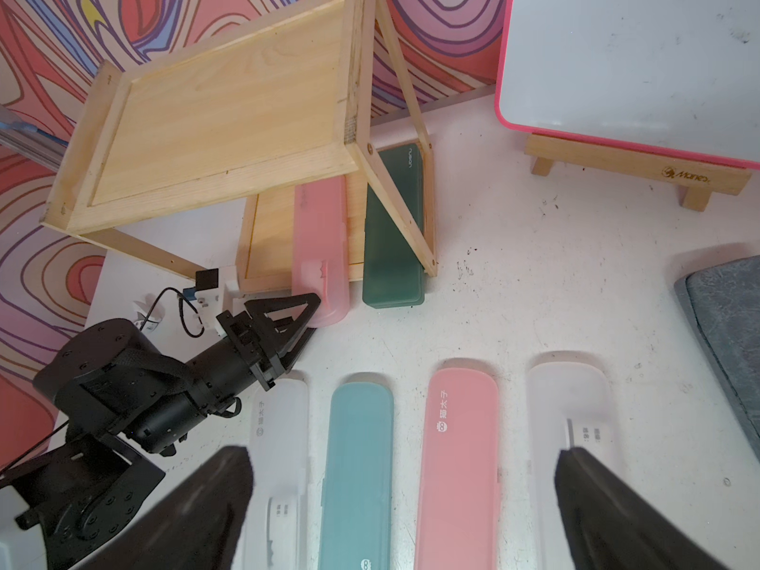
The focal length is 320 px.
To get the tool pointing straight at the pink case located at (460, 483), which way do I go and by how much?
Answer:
Right 4.9 centimetres, down 21.6 centimetres.
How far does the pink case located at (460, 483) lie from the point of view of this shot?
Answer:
31.4 centimetres.
